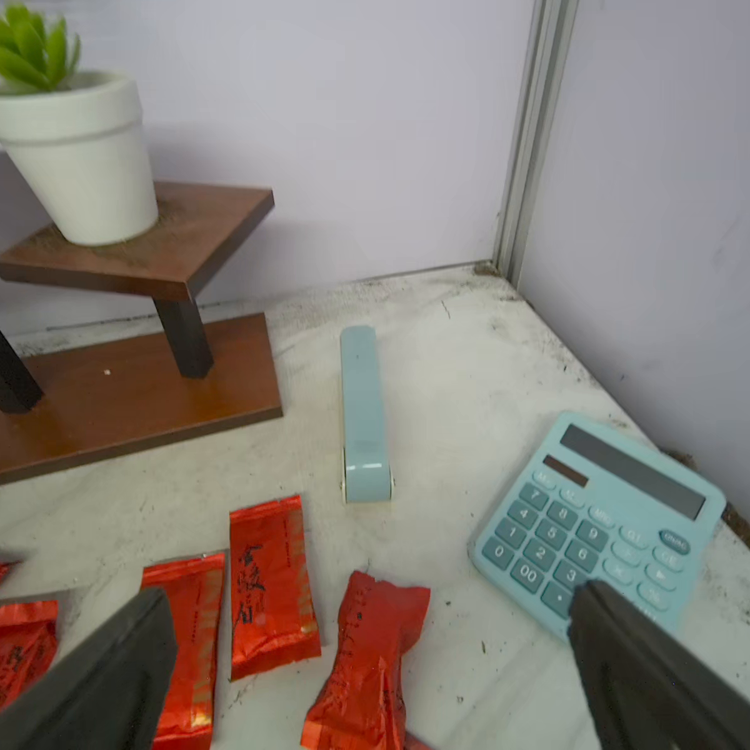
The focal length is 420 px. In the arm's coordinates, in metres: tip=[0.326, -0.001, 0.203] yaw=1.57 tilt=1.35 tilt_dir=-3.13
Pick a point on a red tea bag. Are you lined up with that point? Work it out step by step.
Red tea bag: at (374, 655)
Going straight down, the gripper lands: below the image
Offset right in the image: about -0.003 m
Offset up in the image: about 0.043 m
Image right, in the arm's axes = (cos(yaw), sin(yaw)) = (cos(1.57), sin(1.57)) = (0.001, 1.000)
Image up, in the arm's axes = (-sin(yaw), cos(yaw)) = (-1.000, 0.001)
Move = offset right * image right + offset up * image up = -0.003 * (0.001, 1.000) + 0.043 * (-1.000, 0.001) = (-0.043, -0.003) m
Target = tip + move = (0.326, -0.001) + (-0.043, -0.003) = (0.283, -0.004) m
Distance to move = sqrt((-0.043)^2 + (-0.003)^2) = 0.043 m
Lined up (within 0.02 m)? 0.043 >= 0.02, so no
